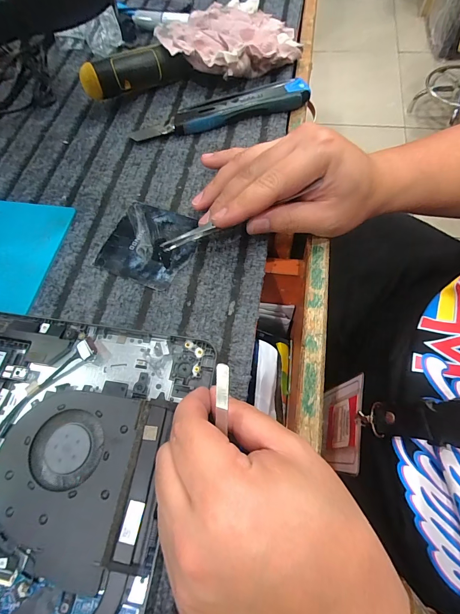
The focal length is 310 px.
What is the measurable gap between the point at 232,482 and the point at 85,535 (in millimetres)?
111

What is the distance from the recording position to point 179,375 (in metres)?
0.226

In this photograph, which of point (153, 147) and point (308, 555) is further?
point (153, 147)

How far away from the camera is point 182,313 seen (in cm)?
25.1

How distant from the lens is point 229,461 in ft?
0.470

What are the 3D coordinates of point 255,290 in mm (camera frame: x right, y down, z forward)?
(21, -13, 255)

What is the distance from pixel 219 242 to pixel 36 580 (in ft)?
0.831

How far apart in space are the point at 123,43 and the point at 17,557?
549mm

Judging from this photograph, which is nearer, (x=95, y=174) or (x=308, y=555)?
(x=308, y=555)

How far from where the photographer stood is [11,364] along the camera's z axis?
8.98 inches

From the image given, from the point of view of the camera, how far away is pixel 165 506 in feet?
0.494

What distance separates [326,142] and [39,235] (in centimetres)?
26.1

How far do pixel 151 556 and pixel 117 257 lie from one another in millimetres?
215

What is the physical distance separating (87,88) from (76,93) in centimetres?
5.5

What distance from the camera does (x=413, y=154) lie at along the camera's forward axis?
274mm

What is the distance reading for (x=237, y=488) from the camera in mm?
133

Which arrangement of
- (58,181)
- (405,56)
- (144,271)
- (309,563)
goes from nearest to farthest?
(309,563), (144,271), (58,181), (405,56)

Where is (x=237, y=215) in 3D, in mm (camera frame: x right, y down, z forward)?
(5, -68, 233)

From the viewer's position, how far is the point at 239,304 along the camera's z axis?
0.251m

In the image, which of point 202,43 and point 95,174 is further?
point 202,43

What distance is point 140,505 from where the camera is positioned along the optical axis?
0.185m

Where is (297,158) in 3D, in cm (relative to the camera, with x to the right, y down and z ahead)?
(4.8, -10.6, 22.6)

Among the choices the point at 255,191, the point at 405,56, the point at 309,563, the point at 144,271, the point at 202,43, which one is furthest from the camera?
the point at 405,56
